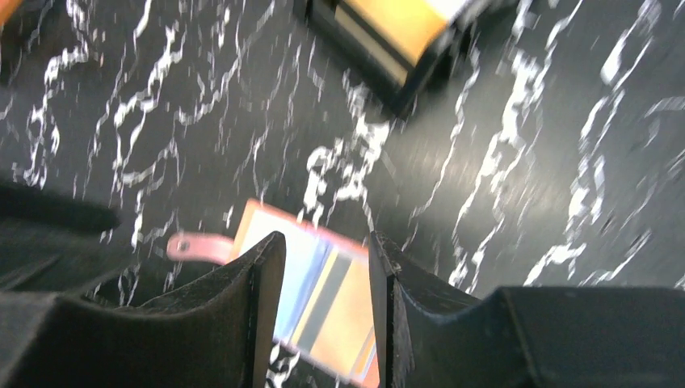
pixel (139, 301) range from camera (centimetres) = 34
Distance (pixel (419, 149), pixel (106, 136)) (centimetres) = 31
more remote of pixel (106, 136) and pixel (468, 158) = pixel (106, 136)
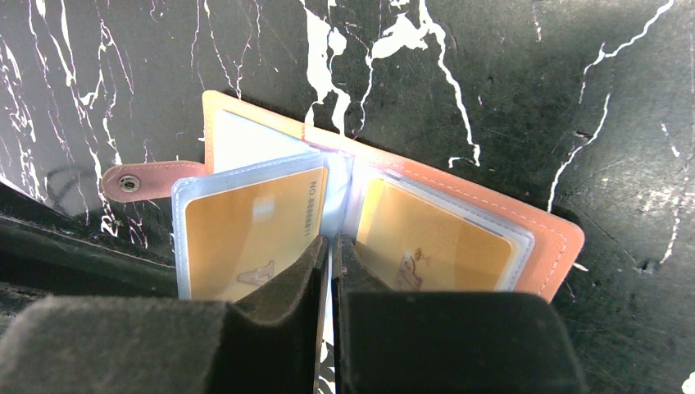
pixel (320, 132) range from camera (centimetres) = 14
Distance (pixel (22, 183), pixel (530, 305)) (centimetres) = 49
more remote of pixel (208, 125) and pixel (22, 183) = pixel (22, 183)
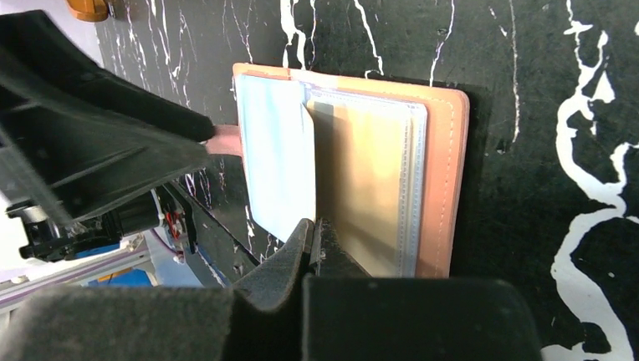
pixel (268, 51) range from camera (centimetres) = 20
Distance (pixel (212, 66), pixel (255, 107)) (centimetres) = 8
more remote of pixel (212, 66) and pixel (255, 107) = pixel (212, 66)
